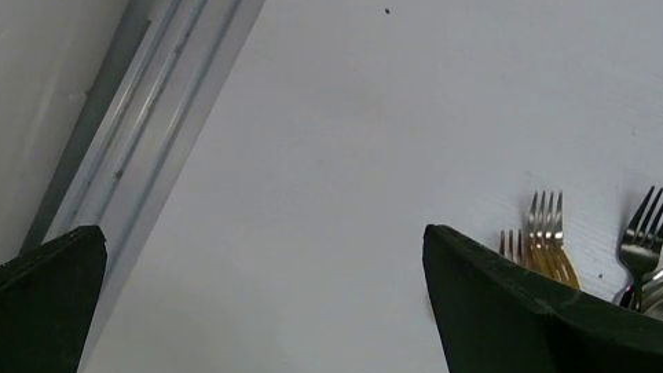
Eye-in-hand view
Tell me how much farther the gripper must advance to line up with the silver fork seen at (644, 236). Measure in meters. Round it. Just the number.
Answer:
0.12
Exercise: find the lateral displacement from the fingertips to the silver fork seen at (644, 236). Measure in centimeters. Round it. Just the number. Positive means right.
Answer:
+26
